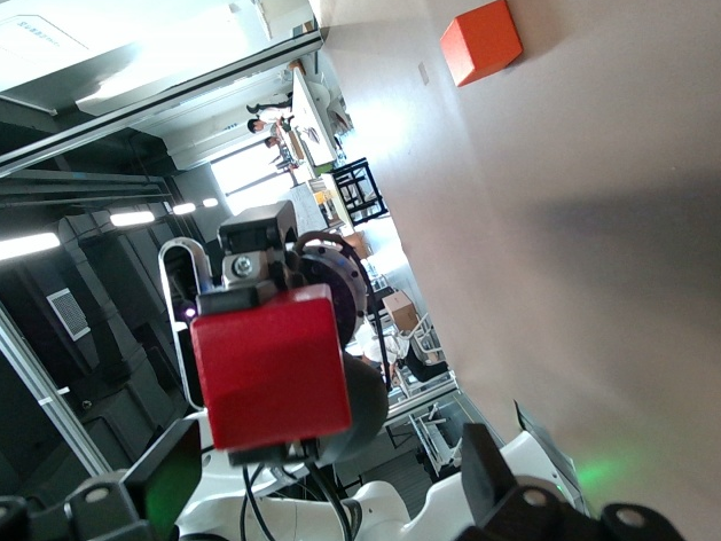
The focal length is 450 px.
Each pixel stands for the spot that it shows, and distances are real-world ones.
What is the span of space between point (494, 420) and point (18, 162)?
1.386 metres

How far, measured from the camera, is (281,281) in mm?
272

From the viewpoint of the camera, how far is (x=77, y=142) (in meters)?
1.133

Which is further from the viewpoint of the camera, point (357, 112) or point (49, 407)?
point (49, 407)

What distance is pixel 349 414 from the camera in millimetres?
217

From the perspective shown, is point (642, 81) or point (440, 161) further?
point (440, 161)

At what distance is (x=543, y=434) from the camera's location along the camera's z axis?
2.552 feet

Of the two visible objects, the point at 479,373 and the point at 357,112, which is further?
the point at 357,112

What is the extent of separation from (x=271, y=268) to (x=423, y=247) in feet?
2.700

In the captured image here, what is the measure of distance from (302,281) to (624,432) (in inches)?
16.95

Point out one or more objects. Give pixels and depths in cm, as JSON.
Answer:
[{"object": "red block", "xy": [267, 366], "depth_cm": 21.3}]

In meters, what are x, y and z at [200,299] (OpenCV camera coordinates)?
(-0.083, 0.015, 0.229)

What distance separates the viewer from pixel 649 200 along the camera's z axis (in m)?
0.315

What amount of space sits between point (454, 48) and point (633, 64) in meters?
0.177

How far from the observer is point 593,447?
0.599 meters

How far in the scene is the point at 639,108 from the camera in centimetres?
28.9

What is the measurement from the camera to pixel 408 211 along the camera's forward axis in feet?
3.469

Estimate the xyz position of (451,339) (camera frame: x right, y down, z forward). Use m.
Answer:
(0.249, 0.191, 1.218)
